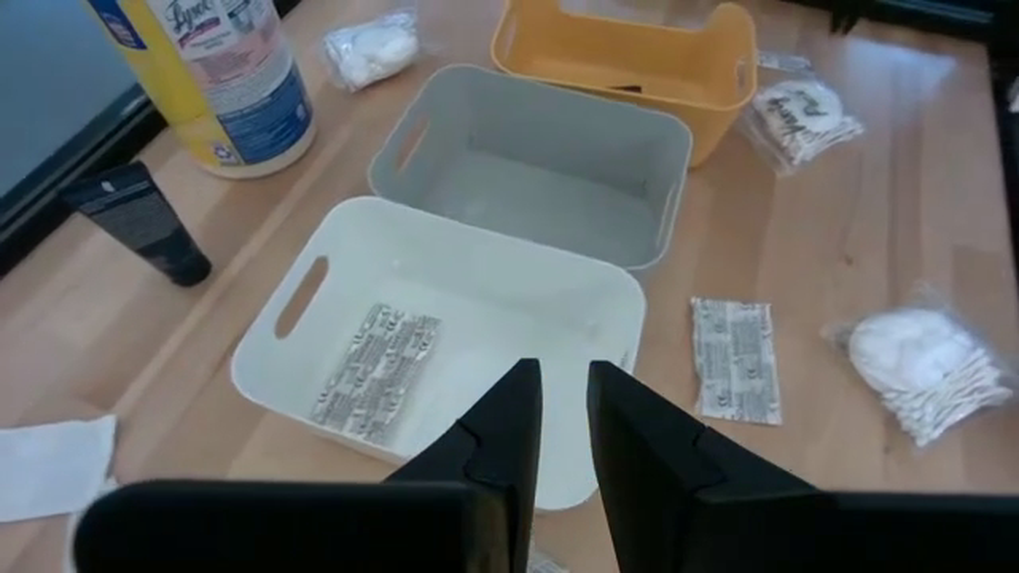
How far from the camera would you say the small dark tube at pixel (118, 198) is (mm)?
Approx. 308 mm
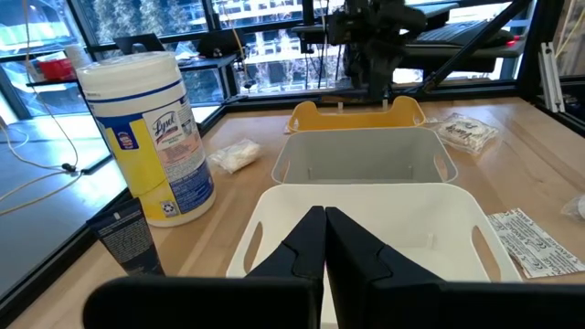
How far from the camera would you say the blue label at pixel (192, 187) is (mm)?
Approx. 394 mm
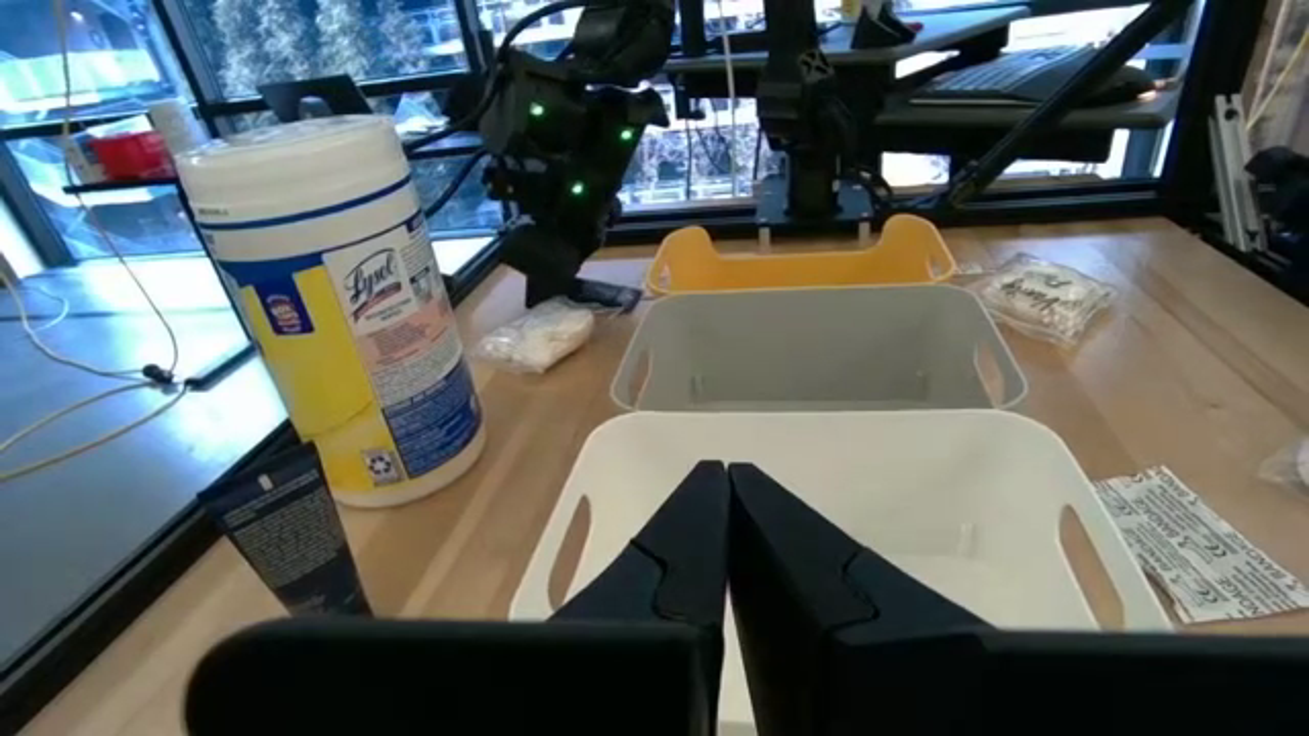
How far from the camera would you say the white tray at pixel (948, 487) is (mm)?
Approx. 289 mm
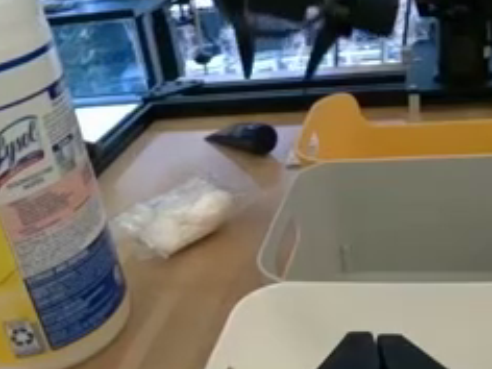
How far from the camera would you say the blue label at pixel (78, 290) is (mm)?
Approx. 394 mm
